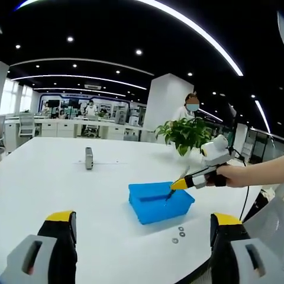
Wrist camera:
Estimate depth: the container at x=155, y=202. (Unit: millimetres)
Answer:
352 mm.
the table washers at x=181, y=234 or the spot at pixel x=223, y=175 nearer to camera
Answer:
The table washers at x=181, y=234 is closer to the camera.
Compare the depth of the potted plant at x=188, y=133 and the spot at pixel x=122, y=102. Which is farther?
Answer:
The spot at pixel x=122, y=102 is further.
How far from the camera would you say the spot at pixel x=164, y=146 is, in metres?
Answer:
I'd say 1.256 m.
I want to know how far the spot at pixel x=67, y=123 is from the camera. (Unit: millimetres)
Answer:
It's about 2227 mm away.
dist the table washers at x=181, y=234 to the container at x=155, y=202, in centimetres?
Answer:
approx 13.9 cm
